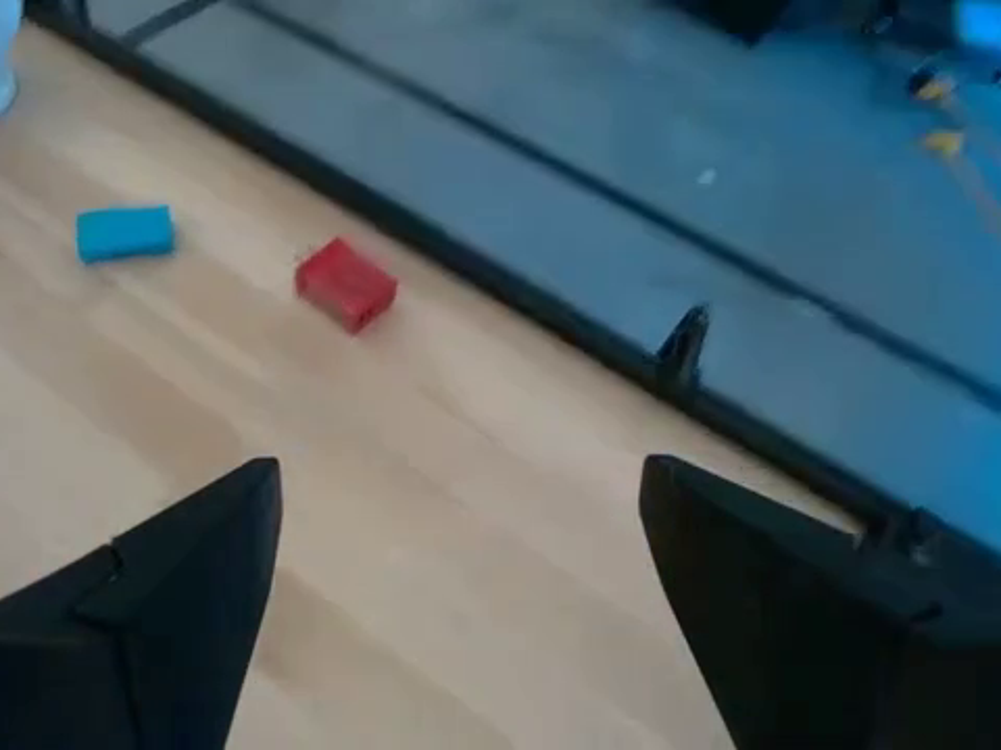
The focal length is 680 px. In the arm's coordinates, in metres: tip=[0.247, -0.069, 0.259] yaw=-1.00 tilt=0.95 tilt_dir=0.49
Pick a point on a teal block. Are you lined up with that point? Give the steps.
Teal block: at (119, 232)
Spot straight below the gripper: (365, 711)
Error right in the image ≈ -0.183 m
Error up in the image ≈ 0.292 m
Image right, in the arm's axes = (cos(yaw), sin(yaw)) = (cos(-1.00), sin(-1.00)) = (0.540, -0.841)
Image up, in the arm's axes = (-sin(yaw), cos(yaw)) = (0.841, 0.540)
Move = error right * image right + error up * image up = -0.183 * (0.540, -0.841) + 0.292 * (0.841, 0.540) = (0.147, 0.312) m
New position = tip + move = (0.247, -0.069) + (0.147, 0.312) = (0.394, 0.243) m
Length of the move = sqrt(0.147^2 + 0.312^2) = 0.345 m
Lined up (within 0.02 m)? 0.345 >= 0.02, so no
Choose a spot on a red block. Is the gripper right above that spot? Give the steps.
Red block: at (347, 284)
Spot straight below the gripper: (365, 711)
Error right in the image ≈ -0.024 m
Error up in the image ≈ 0.255 m
Image right, in the arm's axes = (cos(yaw), sin(yaw)) = (cos(-1.00), sin(-1.00)) = (0.540, -0.841)
Image up, in the arm's axes = (-sin(yaw), cos(yaw)) = (0.841, 0.540)
Move = error right * image right + error up * image up = -0.024 * (0.540, -0.841) + 0.255 * (0.841, 0.540) = (0.201, 0.158) m
New position = tip + move = (0.247, -0.069) + (0.201, 0.158) = (0.448, 0.089) m
Length of the move = sqrt(0.201^2 + 0.158^2) = 0.256 m
Lined up (within 0.02 m)? 0.256 >= 0.02, so no
